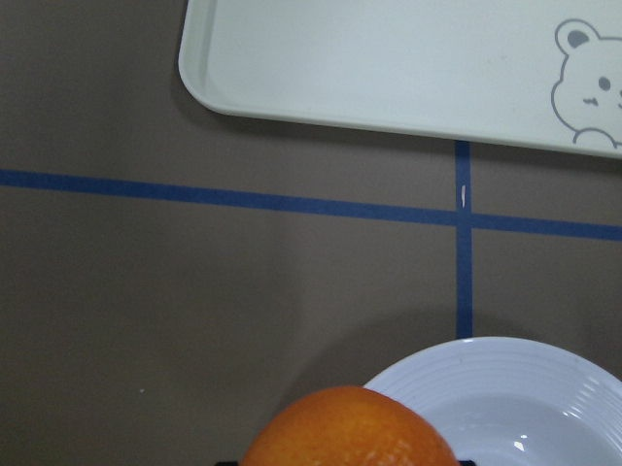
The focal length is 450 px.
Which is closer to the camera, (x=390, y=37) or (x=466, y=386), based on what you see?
(x=466, y=386)

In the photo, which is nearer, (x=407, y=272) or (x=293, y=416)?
(x=293, y=416)

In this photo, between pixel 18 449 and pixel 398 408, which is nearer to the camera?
pixel 398 408

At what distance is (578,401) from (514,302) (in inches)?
2.51

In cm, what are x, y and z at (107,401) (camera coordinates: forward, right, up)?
(24.4, -11.0, -9.0)

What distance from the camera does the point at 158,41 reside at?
29.4cm

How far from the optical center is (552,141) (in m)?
0.29

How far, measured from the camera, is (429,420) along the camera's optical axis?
0.745 feet

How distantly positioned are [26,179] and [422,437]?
0.26m

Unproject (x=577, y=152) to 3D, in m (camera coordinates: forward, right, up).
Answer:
(0.294, 0.173, 0.054)

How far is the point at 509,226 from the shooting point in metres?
0.29

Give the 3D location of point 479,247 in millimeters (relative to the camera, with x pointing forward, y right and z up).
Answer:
(282, 105, -7)

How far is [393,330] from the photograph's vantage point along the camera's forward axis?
10.43 inches

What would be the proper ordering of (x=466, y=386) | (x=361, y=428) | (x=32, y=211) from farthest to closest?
(x=32, y=211) > (x=466, y=386) > (x=361, y=428)

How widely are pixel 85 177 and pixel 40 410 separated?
13.2 centimetres

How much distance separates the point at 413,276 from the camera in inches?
10.78

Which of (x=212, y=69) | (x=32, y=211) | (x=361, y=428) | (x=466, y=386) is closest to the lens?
(x=361, y=428)

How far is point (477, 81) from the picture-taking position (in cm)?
30.6

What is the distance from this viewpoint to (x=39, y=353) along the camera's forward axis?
246mm

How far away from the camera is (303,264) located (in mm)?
270

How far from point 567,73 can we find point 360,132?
156mm

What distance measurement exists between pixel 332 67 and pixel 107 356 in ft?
0.74

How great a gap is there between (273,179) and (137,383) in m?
0.14
